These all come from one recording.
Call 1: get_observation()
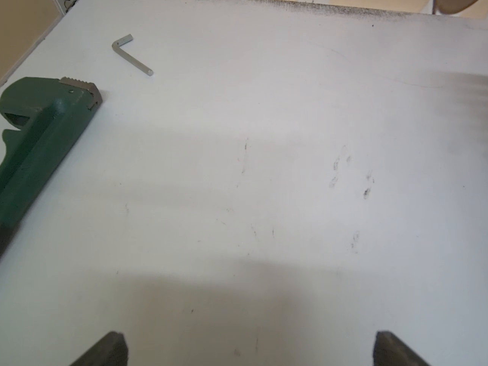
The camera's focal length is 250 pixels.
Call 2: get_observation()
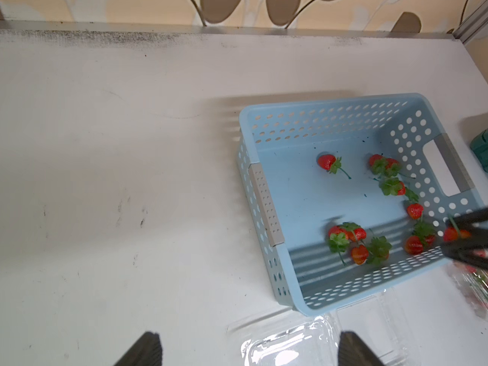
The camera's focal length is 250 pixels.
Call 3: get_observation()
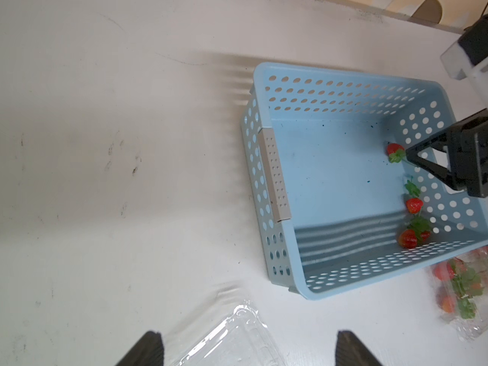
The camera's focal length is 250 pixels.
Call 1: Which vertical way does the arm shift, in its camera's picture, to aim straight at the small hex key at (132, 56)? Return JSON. {"value": "up"}
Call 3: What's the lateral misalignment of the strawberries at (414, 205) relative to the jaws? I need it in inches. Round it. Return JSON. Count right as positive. {"right_in": 9}
